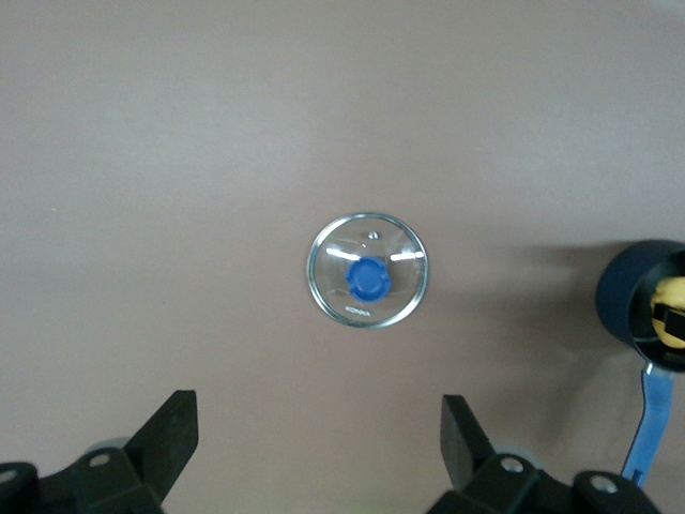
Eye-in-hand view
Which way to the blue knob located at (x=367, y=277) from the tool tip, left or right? Right
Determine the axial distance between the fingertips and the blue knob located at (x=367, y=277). 38.7 centimetres
